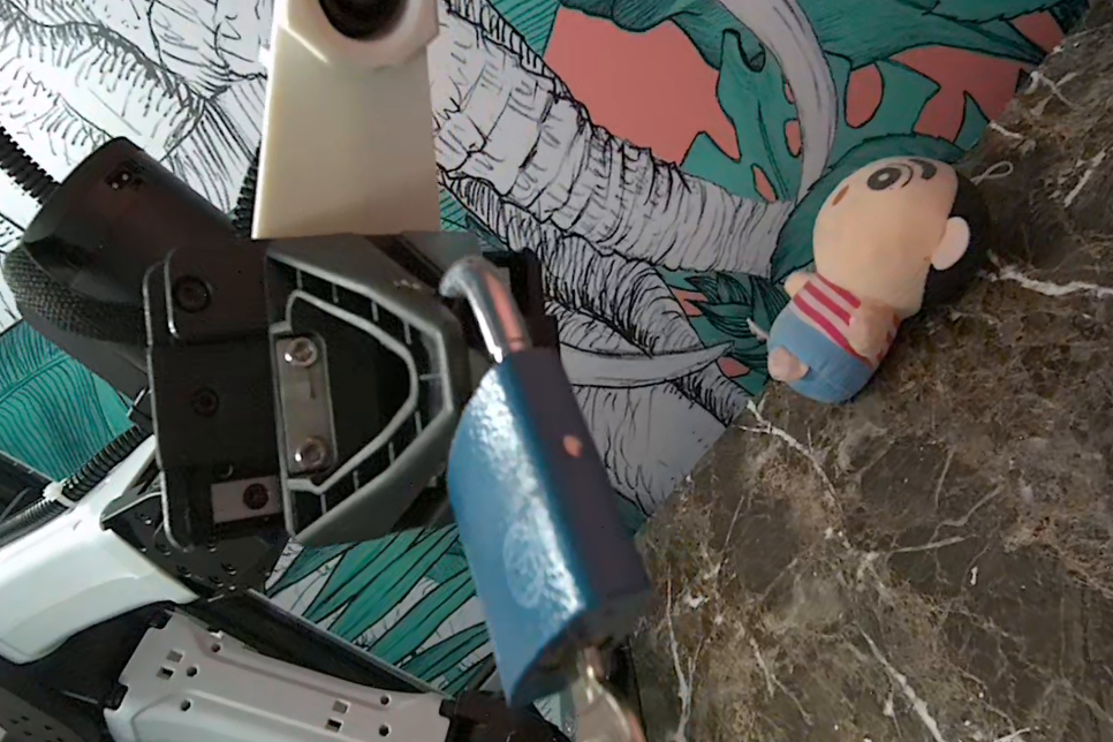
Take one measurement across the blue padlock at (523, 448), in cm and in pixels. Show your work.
Real size: about 5.8 cm
Opposite edges: (469, 259), (581, 651)
Size in pixels = sqrt((581 - 469)^2 + (651 - 259)^2) = 408 px
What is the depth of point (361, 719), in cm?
46.5
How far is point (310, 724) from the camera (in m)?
0.46
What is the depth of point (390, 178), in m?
0.20
